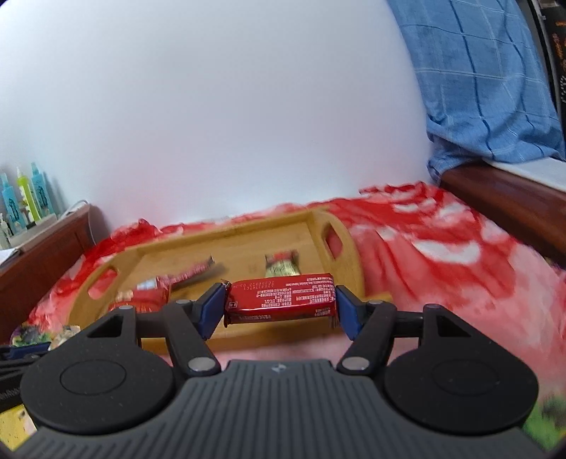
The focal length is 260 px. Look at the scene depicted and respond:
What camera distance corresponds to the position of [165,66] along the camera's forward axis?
20.57 inches

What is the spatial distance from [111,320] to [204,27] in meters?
0.66

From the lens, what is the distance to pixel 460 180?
17.60 inches

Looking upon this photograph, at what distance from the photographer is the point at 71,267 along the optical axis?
1.714 feet

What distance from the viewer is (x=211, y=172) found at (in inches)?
24.63

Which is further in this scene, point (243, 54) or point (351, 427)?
point (243, 54)

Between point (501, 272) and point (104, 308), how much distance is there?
501 mm

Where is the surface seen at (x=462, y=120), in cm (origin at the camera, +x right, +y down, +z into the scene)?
(40.2, -23.1, 44.7)

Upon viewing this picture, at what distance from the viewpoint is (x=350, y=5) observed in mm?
449

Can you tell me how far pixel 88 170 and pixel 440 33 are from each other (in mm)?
1001

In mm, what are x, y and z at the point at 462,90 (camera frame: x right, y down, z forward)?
(418, -308, 438)

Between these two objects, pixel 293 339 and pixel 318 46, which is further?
pixel 318 46

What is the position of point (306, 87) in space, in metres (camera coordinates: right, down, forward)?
(0.060, -0.312, 0.543)

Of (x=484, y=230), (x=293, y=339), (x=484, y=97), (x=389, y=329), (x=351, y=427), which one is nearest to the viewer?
(x=351, y=427)

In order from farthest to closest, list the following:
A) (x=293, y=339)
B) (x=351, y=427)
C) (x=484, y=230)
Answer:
(x=484, y=230), (x=293, y=339), (x=351, y=427)

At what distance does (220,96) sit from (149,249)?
37.6cm

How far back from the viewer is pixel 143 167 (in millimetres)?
625

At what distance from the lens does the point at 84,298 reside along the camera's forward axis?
0.906 feet

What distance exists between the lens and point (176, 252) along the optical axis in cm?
41.9

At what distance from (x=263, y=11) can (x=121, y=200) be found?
627mm

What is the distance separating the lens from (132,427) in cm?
3.3

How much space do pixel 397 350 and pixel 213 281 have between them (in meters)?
0.23
